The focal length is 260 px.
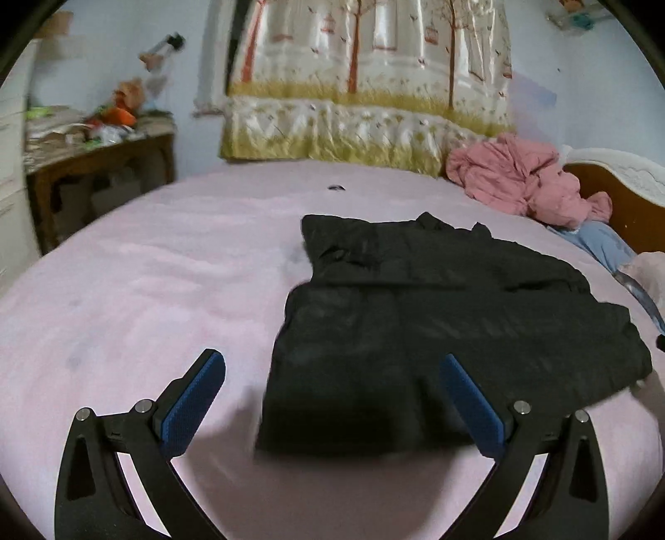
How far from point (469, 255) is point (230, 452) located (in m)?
0.393

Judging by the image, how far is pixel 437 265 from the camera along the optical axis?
13.26 inches

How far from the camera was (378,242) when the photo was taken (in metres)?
0.369

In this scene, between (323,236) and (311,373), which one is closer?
(311,373)

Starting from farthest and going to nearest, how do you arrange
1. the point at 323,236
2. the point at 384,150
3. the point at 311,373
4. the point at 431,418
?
the point at 384,150 → the point at 323,236 → the point at 311,373 → the point at 431,418

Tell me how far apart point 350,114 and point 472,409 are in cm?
132.6

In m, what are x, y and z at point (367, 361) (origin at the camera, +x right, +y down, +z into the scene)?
(0.024, 0.055, 0.159)

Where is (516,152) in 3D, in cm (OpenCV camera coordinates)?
(84.5, -56.7, 82.4)

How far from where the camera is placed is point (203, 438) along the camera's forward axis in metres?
0.127

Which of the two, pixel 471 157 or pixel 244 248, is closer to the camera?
pixel 244 248

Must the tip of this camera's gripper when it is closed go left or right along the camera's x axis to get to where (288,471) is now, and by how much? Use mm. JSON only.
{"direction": "left", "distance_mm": 25}

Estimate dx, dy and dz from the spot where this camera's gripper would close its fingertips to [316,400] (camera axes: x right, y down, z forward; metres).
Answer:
(-0.008, 0.038, 0.008)

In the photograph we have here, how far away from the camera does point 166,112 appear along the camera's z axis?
3.464 feet

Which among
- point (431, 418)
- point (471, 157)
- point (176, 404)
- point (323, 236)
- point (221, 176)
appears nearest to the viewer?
point (176, 404)

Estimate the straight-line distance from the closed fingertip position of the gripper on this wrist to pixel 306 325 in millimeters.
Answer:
61

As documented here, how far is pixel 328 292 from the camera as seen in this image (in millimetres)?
218

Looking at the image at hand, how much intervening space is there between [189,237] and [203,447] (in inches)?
13.97

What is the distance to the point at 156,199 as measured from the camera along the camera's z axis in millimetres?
599

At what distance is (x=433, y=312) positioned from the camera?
0.194 m

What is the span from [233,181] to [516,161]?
116.9 cm

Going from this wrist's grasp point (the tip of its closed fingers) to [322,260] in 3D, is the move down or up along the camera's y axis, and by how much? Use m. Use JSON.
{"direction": "up", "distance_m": 0.054}

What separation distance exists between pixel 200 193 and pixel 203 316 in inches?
21.53

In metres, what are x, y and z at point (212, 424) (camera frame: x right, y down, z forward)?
(-0.079, 0.100, 0.138)

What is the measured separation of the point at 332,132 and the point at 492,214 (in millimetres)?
848

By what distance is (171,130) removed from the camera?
110.5 centimetres

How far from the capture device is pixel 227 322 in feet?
0.751

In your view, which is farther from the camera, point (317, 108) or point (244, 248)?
point (317, 108)
